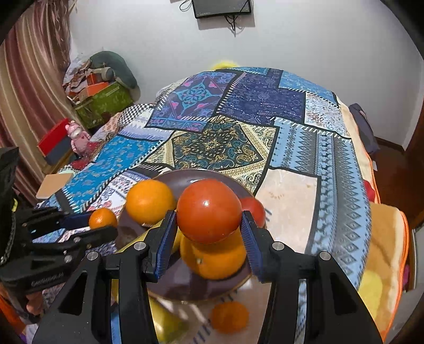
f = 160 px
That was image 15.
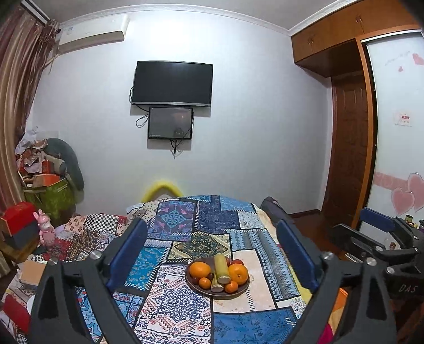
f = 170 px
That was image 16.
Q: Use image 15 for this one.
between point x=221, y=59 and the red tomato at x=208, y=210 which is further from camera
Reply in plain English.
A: Measured from the camera, the farther of point x=221, y=59 and the red tomato at x=208, y=210 is point x=221, y=59.
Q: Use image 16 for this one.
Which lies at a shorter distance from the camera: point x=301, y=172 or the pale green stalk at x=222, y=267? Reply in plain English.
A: Of point x=301, y=172 and the pale green stalk at x=222, y=267, the lower depth value goes to the pale green stalk at x=222, y=267.
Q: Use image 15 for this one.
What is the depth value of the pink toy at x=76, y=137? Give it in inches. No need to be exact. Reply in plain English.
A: Seen from the camera, the pink toy at x=76, y=137 lies at a depth of 28 inches.
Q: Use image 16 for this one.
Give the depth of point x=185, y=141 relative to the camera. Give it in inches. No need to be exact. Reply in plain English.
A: The camera sees point x=185, y=141 at a depth of 62 inches.
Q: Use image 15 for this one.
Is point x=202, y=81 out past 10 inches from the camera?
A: Yes.
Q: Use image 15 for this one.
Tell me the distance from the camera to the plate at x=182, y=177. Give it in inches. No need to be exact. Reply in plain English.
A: Relative to the camera, the plate at x=182, y=177 sits at a depth of 10 inches.
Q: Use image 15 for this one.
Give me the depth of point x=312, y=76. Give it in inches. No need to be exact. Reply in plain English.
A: Measured from the camera, point x=312, y=76 is 34 inches away.
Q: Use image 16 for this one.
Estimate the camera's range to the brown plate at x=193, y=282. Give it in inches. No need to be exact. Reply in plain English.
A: The z-distance from the camera to the brown plate at x=193, y=282 is 16 inches.
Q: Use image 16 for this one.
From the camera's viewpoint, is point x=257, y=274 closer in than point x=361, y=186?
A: Yes.
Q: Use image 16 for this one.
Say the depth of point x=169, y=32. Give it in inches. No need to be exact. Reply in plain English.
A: Point x=169, y=32 sits 51 inches from the camera.
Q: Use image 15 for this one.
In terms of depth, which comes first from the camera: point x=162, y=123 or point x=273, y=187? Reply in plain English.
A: Measured from the camera, the closer of point x=162, y=123 and point x=273, y=187 is point x=273, y=187.
